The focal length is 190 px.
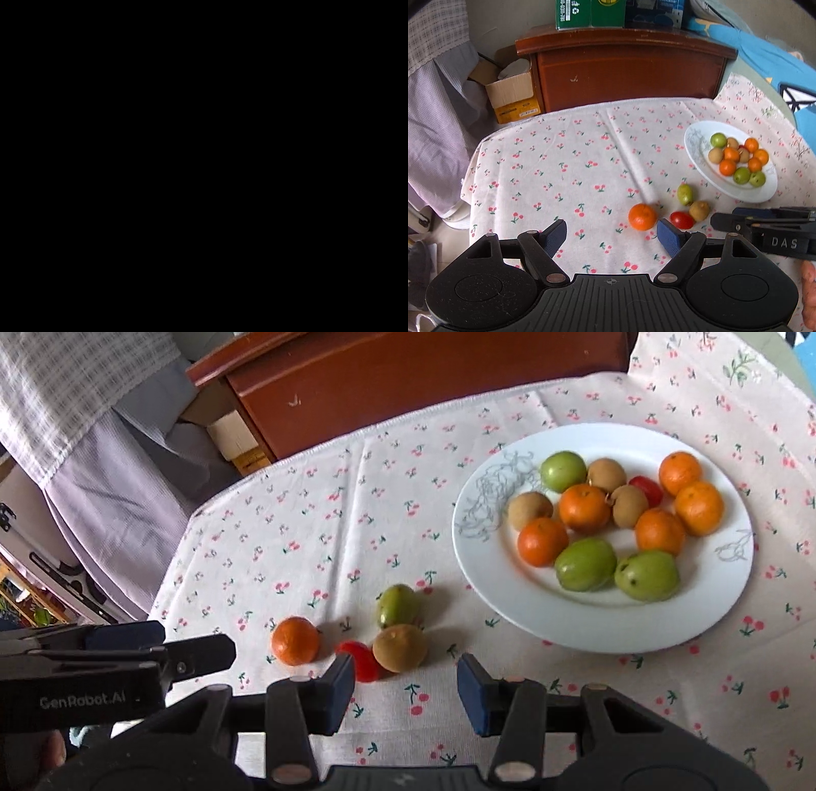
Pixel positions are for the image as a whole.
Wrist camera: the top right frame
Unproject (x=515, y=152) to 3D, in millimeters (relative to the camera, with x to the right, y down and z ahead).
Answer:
(-162, -40, 289)

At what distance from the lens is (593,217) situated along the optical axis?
22.5 cm

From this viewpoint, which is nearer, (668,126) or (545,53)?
(545,53)

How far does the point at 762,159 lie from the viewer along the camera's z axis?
0.890 ft

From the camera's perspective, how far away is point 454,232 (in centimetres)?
49.2

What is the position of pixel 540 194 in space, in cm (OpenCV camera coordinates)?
(-9.6, 2.4, 24.1)

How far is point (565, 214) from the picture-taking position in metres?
0.225

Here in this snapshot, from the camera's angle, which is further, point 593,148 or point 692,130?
point 692,130

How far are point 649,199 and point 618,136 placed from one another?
0.430ft

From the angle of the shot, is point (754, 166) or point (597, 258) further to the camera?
point (754, 166)

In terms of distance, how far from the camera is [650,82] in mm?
367

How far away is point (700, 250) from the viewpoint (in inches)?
3.10

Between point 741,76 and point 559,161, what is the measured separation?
1.486ft

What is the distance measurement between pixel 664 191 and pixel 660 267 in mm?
104

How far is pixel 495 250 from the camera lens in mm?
72

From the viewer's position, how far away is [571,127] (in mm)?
330

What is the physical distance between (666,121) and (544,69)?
0.252 meters

